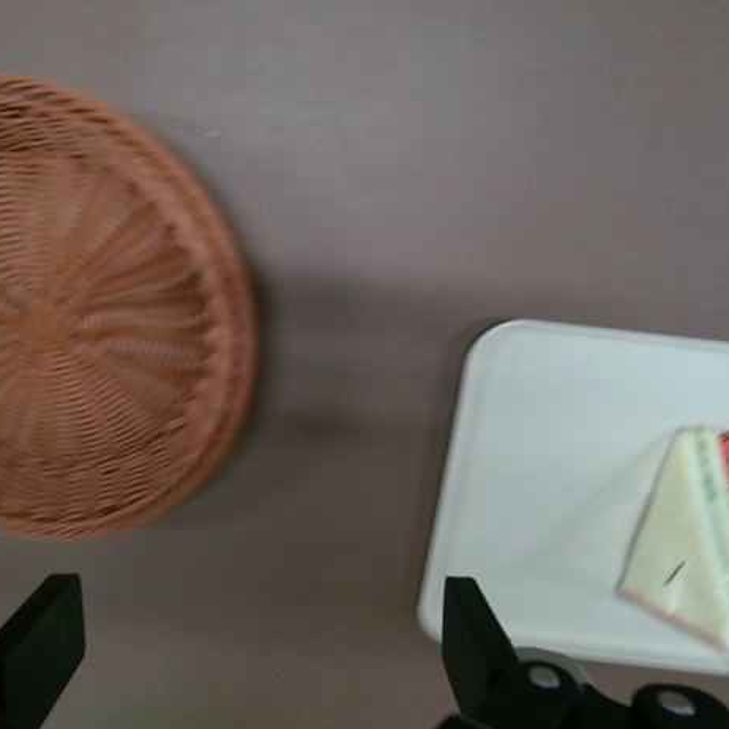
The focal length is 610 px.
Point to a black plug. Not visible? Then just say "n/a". n/a
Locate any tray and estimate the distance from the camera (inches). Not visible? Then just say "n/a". (546,474), 17.7 in
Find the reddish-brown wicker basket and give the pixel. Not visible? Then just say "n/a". (26,300)
